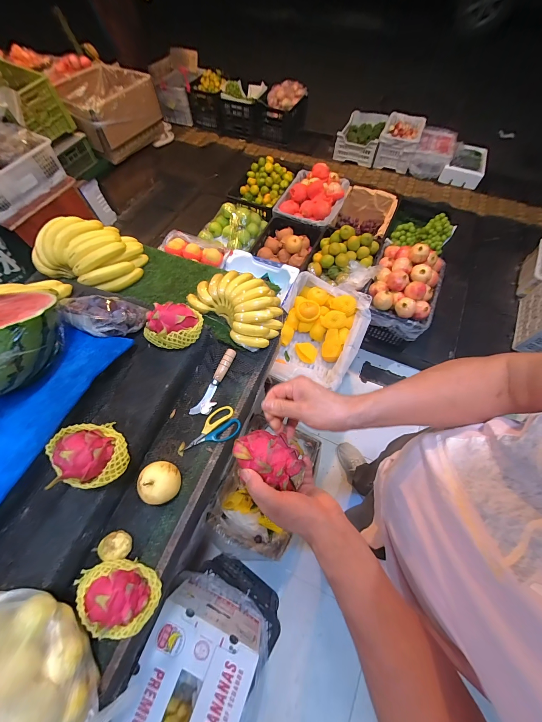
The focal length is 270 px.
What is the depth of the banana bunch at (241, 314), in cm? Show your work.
Edge pixels: (203, 280), (274, 338)
Real size: about 24.0 cm
Apparent size = sqrt((274 - 203)^2 + (338 - 280)^2) = 92 px
Depth = focal length * real size / apparent size = 270 * 24.0 / 92 = 70.4 cm
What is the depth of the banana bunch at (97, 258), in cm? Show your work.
Edge pixels: (35, 237), (146, 264)
Real size: about 33.2 cm
Apparent size = sqrt((146 - 35)^2 + (264 - 237)^2) = 114 px
Depth = focal length * real size / apparent size = 270 * 33.2 / 114 = 78.6 cm
